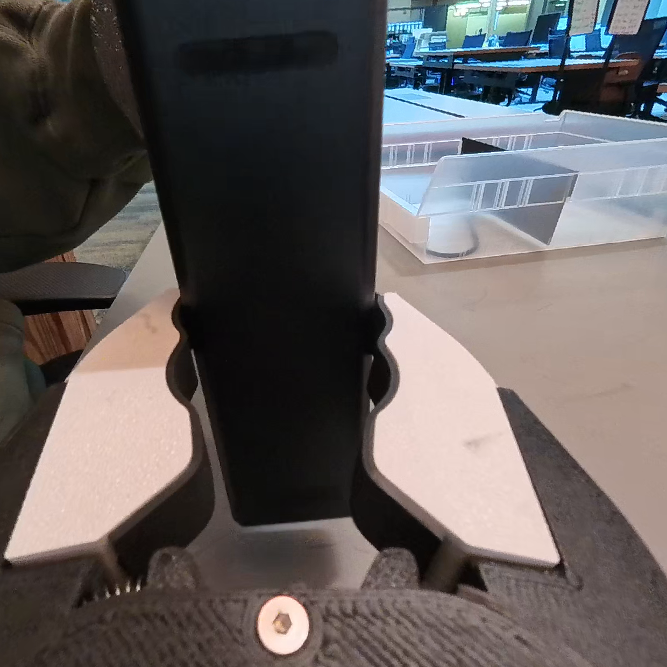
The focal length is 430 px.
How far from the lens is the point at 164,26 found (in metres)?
0.073

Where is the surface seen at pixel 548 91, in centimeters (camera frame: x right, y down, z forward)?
(200.9, -234.2, 443.6)

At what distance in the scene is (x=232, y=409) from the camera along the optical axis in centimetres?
12.5

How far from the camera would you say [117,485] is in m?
0.067

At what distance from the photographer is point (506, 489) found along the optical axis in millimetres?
75

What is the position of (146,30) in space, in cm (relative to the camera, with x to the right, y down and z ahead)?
(-3.4, -5.4, 7.3)

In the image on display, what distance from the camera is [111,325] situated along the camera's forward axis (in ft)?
1.073

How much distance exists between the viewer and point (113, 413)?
0.079 metres

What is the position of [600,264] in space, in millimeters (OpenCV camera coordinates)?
(241, -64, 438)

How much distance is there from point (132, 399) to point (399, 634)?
61 mm

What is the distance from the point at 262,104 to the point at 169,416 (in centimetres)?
6.3

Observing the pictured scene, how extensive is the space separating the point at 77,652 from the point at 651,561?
0.075m

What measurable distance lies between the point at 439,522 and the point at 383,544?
0.013 m

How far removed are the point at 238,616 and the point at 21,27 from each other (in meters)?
0.291

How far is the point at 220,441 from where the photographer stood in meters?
0.132

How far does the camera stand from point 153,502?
65mm

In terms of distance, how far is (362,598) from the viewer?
0.054 metres
